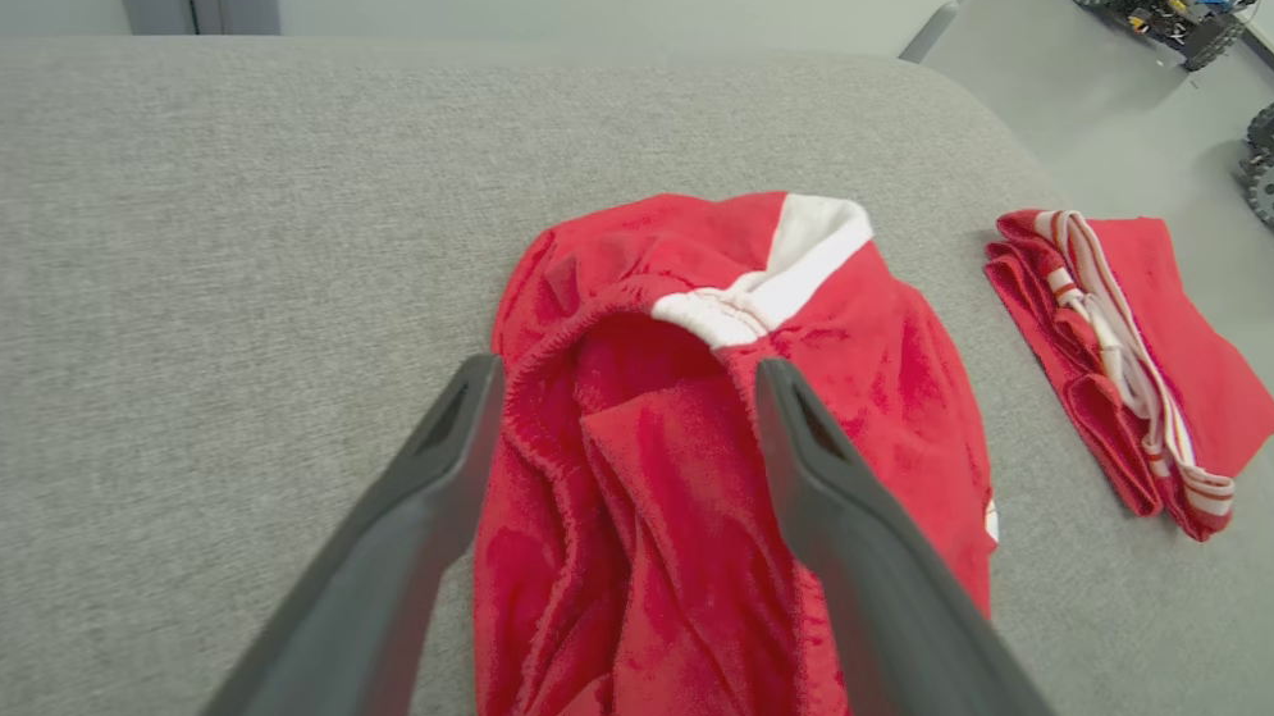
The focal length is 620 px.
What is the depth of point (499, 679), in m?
0.150
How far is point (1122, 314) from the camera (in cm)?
31.0
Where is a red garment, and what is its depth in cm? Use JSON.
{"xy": [1173, 410], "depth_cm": 29.5}
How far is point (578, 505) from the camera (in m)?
0.157
